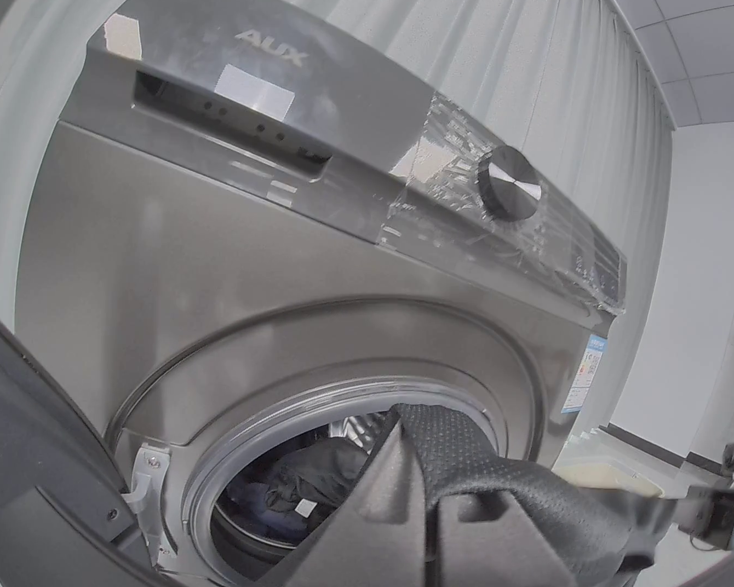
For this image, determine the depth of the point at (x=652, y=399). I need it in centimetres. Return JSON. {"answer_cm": 143.1}
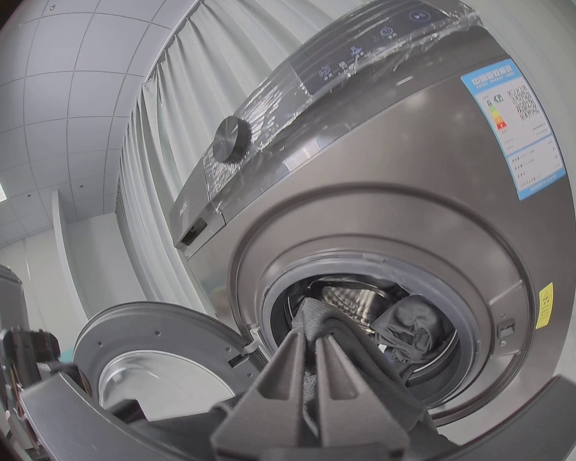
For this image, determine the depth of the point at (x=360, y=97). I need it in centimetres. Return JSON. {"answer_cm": 12.6}
